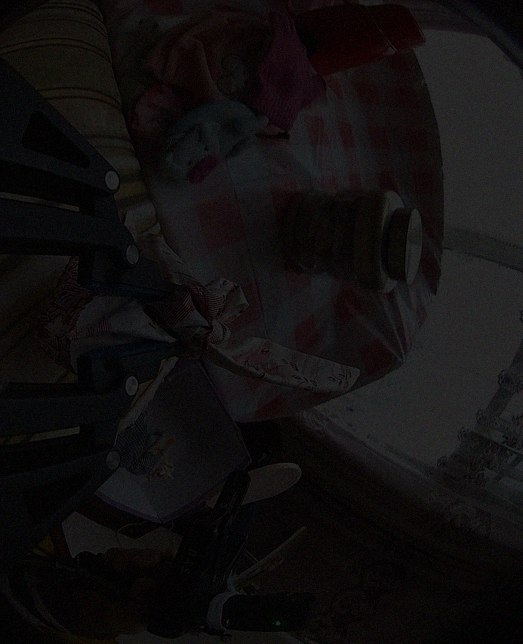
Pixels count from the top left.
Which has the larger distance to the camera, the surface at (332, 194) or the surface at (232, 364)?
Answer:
the surface at (332, 194)
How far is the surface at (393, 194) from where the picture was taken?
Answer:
236 mm
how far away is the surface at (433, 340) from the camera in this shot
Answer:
675 mm
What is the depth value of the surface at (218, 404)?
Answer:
362 mm
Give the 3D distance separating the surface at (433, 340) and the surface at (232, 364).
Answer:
866 mm
